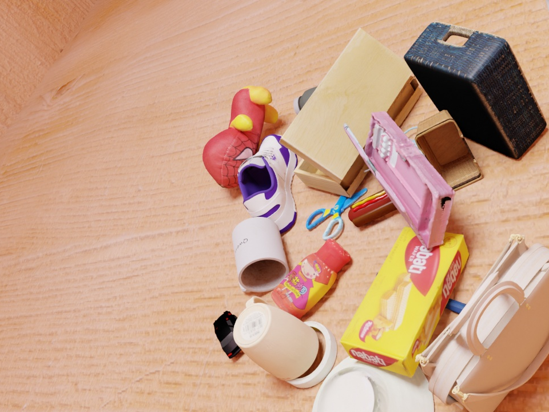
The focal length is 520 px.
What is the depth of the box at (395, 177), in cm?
74.5
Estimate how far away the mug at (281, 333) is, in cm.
73.6
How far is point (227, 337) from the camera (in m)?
0.840
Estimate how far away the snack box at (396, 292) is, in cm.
68.2
